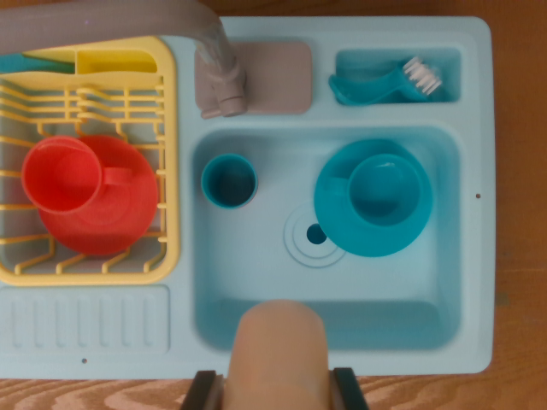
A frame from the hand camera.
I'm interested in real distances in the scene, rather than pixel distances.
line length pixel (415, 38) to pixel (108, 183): 26 cm.
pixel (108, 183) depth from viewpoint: 40 cm.
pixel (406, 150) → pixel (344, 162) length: 5 cm.
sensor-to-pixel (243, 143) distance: 44 cm.
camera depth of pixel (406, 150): 44 cm.
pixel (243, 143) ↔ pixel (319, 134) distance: 7 cm.
